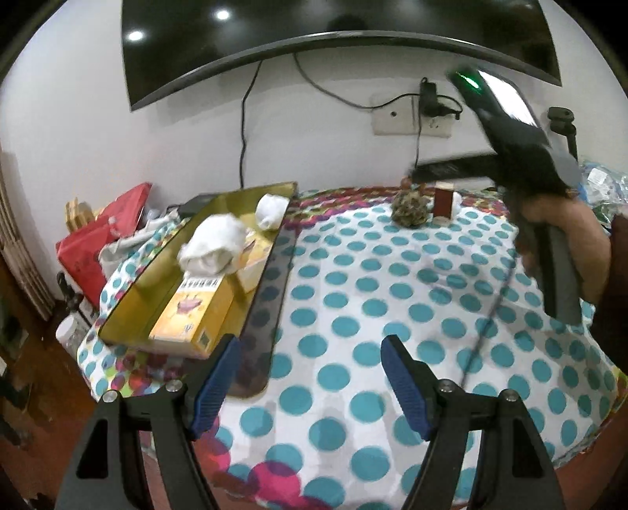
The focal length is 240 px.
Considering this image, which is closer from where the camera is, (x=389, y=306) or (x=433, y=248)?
(x=389, y=306)

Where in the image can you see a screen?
(314, 31)

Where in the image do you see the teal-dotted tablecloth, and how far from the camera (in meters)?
[392, 297], 0.222 meters

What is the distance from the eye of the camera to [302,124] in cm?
43.2

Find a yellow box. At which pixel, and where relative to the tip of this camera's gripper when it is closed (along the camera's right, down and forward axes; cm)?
(192,314), offset (-9.9, 0.2, 5.5)

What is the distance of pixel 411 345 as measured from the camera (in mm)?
176

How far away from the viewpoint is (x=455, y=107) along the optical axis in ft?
1.120

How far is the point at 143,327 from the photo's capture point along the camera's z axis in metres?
0.215

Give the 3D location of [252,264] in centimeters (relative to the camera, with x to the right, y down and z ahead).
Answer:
(-5.8, -0.7, 23.7)

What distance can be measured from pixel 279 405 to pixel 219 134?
0.542 m

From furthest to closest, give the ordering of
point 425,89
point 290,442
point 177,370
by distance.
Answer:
point 425,89 > point 177,370 > point 290,442

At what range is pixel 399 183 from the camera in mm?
474

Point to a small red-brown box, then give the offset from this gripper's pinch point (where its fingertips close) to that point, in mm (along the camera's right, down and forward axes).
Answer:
(443,202), offset (190, -132, 165)

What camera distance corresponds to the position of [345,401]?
148 millimetres

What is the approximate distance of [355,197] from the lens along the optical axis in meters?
0.443

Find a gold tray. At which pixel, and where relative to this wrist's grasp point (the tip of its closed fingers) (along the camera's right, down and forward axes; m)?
(165, 258), offset (-0.181, -0.050, 0.133)

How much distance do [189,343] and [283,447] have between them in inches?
4.02

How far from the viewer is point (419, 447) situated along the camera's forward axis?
0.110 m

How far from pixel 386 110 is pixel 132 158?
0.674m

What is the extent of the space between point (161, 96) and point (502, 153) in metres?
0.577

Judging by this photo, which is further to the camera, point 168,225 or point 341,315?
point 168,225

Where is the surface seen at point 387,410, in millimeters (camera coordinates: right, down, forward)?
(53, 94, 137)
